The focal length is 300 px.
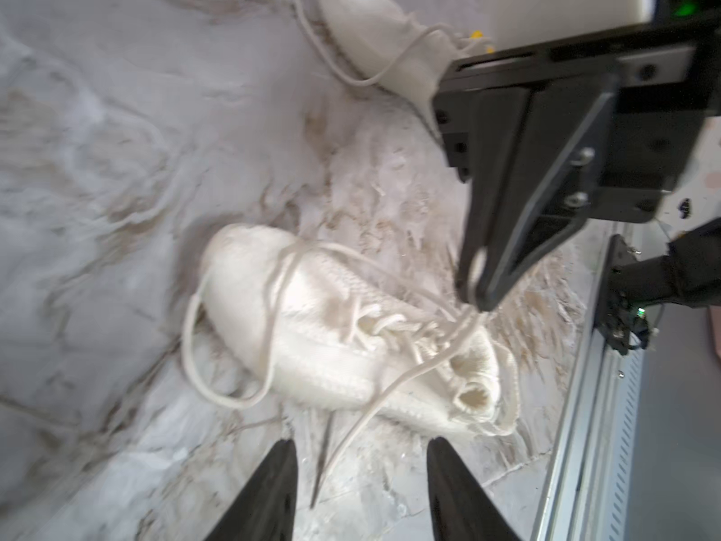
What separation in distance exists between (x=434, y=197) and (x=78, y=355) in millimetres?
304

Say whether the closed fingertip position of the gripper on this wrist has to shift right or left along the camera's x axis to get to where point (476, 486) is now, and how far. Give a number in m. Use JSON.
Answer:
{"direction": "right", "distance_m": 0.027}

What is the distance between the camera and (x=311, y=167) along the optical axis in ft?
0.85

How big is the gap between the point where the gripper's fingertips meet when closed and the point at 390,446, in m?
0.15

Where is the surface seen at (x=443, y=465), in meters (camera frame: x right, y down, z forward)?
(0.022, 0.048, 0.078)

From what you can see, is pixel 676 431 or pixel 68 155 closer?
pixel 68 155

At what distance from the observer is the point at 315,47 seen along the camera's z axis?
0.994 feet

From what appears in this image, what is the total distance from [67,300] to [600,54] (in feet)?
0.87

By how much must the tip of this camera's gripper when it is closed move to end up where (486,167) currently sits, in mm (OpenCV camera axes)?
(47, -90, 23)

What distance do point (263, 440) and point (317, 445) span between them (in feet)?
0.12

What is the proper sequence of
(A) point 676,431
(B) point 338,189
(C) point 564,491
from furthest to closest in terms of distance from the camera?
(A) point 676,431
(C) point 564,491
(B) point 338,189

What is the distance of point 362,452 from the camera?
21.2 centimetres

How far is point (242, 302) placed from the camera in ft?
0.56

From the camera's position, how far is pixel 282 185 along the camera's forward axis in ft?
0.80

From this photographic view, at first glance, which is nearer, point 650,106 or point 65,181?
point 650,106

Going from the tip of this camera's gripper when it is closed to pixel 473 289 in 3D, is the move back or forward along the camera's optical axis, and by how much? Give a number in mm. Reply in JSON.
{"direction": "forward", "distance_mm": 19}

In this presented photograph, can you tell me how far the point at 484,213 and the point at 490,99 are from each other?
4.5 centimetres

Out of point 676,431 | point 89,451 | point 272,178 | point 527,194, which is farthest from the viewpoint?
point 676,431

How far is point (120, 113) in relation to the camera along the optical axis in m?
0.20

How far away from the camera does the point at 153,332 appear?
175mm

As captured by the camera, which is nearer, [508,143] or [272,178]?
[508,143]

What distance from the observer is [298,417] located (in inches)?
7.80

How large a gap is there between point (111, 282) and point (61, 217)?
0.04 meters

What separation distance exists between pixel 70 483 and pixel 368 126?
12.56 inches

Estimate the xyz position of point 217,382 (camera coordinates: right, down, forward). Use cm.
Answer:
(-8.6, 6.4, 18.2)

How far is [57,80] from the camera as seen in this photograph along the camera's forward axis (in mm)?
188

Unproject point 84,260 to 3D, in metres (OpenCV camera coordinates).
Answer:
(-0.153, -0.005, 0.169)
